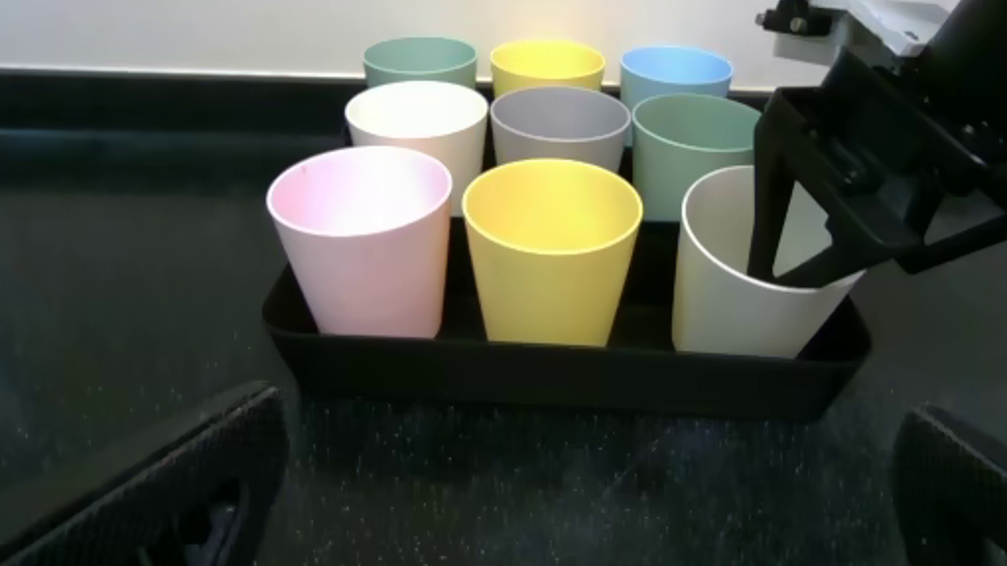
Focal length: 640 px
If the image is revealed gradually from the bottom up, which of the white cup at (741, 316) or the yellow cup at (554, 210) appears first? Format: JSON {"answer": "the white cup"}
Using only one horizontal arrow key, which one, right or left, walks a crosshair from the yellow cup at (554, 210) onto the white cup at (741, 316)? Format: JSON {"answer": "right"}
A horizontal scan of the image sees the white cup at (741, 316) before the yellow cup at (554, 210). At which edge, left or right, does the scan finish? Format: JSON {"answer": "left"}
Ranking the objects by how close they appear to the image's bottom edge, closest first, does the white cup at (741, 316) rank above the yellow cup at (554, 210)? Format: JSON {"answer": "yes"}
